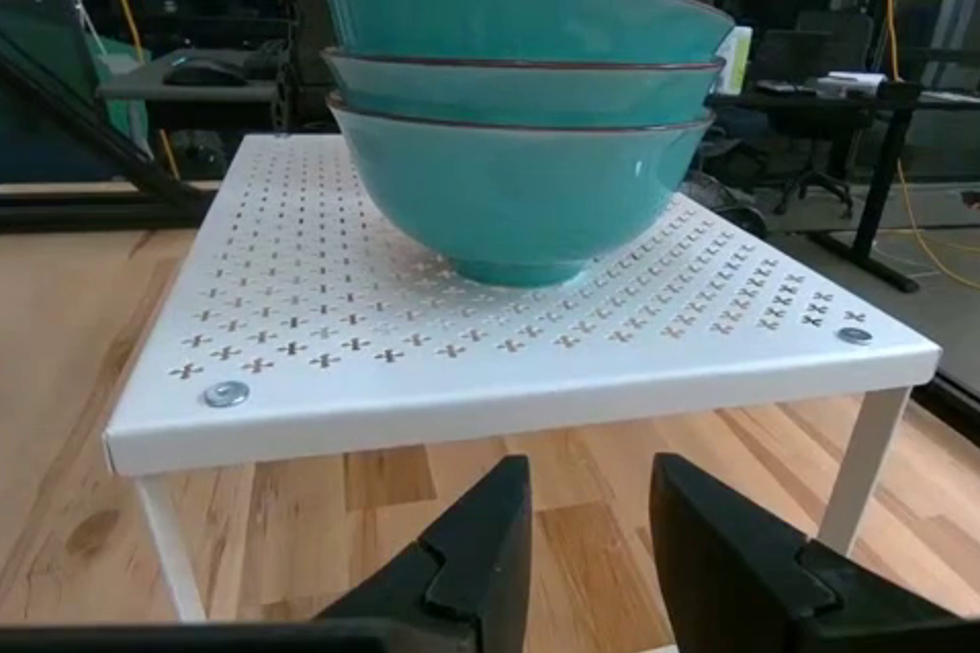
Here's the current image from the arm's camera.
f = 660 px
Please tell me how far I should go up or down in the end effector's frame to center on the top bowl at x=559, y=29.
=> Up by 3.0 inches
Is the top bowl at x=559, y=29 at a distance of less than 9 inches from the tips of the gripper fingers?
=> Yes
